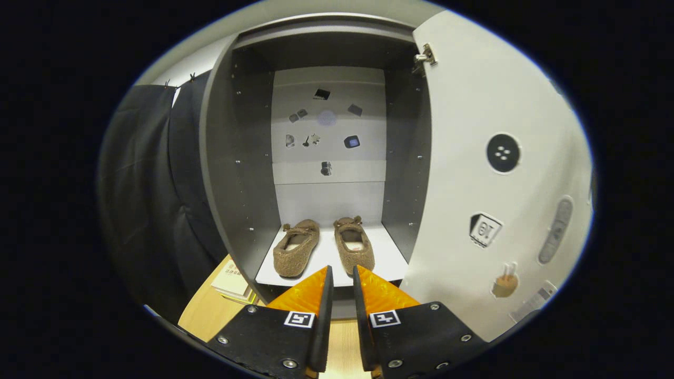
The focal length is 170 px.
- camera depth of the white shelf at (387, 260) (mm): 370
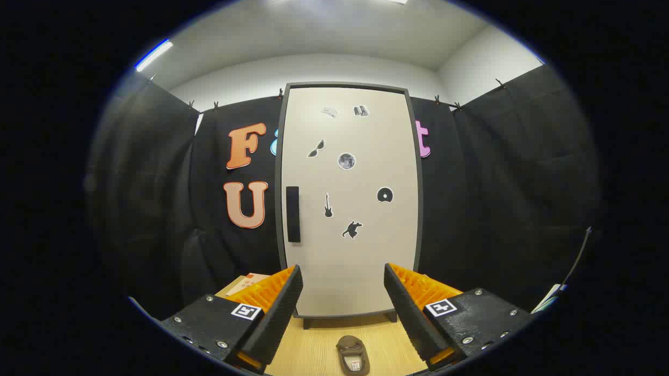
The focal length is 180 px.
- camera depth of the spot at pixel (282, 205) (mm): 397
